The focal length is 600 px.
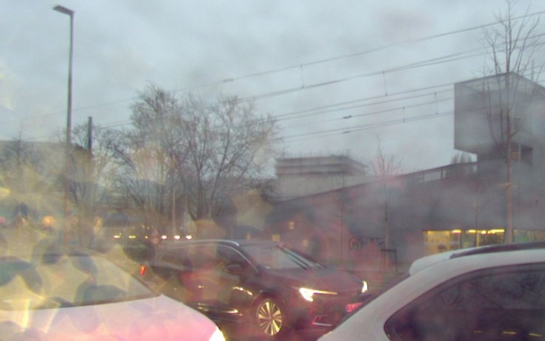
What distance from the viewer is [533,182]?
4312cm

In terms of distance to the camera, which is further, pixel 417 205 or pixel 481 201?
pixel 417 205

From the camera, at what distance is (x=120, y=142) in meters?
68.9

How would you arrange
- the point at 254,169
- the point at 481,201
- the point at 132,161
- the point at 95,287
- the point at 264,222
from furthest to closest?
the point at 254,169 → the point at 132,161 → the point at 264,222 → the point at 481,201 → the point at 95,287

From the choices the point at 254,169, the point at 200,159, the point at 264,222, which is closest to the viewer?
the point at 264,222

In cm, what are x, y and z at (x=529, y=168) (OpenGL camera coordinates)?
(1889, 20, -4286)

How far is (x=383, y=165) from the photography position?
25826mm

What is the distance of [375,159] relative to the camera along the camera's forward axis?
25.6m

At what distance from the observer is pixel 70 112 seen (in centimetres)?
2064

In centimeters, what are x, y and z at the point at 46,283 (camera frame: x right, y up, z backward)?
(-226, -111, -627)

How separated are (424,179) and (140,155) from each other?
33996 mm

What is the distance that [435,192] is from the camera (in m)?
45.4

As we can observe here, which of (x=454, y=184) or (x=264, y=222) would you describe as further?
(x=264, y=222)

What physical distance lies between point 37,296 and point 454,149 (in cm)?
4161

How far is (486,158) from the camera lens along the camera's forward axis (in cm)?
4619

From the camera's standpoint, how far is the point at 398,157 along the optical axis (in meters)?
25.5

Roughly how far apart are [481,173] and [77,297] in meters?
40.2

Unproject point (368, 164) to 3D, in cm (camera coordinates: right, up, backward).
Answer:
(425, 28, -2619)

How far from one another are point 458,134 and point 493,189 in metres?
5.03

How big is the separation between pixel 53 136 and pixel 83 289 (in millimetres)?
74615

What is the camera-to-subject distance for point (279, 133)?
7985 centimetres

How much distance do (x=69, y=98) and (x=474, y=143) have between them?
31070 millimetres

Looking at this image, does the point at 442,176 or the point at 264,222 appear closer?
the point at 442,176
